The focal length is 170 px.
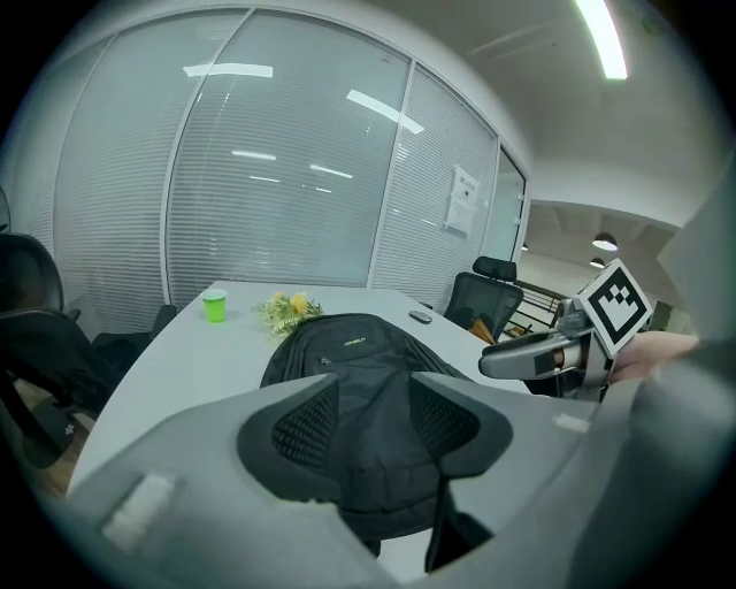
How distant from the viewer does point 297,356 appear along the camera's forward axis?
29.6 centimetres

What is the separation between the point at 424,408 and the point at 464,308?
132.5cm

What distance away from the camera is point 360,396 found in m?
0.26

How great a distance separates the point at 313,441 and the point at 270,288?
2.555 ft

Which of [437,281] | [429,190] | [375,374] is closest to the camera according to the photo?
[375,374]

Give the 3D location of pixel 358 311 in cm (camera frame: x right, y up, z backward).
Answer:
(-4.3, -7.2, -66.2)

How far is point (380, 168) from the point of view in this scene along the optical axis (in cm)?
83.0

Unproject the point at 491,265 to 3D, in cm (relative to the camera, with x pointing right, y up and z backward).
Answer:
(96.7, 21.7, -120.2)

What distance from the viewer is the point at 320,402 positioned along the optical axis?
2.94 inches

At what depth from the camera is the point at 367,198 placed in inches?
33.96

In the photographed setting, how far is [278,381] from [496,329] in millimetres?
1260

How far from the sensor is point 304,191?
28.51 inches

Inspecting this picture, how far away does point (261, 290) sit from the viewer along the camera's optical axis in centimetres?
67.4

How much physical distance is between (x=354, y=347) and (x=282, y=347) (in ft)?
0.50

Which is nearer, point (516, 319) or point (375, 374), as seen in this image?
point (375, 374)

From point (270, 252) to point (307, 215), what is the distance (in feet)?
0.81

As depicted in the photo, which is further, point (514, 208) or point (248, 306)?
point (514, 208)

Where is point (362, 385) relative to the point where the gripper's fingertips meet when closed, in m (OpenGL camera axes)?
(-0.020, -0.112, -0.175)

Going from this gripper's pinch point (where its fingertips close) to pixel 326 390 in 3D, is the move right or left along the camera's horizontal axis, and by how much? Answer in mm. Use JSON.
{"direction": "left", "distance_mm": 30}

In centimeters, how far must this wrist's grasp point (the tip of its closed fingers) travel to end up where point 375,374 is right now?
23.6

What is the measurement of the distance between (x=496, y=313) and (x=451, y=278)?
0.46m

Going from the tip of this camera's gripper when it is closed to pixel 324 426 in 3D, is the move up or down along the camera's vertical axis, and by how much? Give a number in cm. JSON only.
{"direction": "down", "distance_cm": 1.8}

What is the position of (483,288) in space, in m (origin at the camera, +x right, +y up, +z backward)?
(0.853, 0.033, -1.163)

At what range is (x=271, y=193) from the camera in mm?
666

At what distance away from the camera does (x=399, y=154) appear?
0.84 meters

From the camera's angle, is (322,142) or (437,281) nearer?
(322,142)

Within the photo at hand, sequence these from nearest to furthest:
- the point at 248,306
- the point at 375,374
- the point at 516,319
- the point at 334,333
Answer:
the point at 375,374 → the point at 334,333 → the point at 248,306 → the point at 516,319
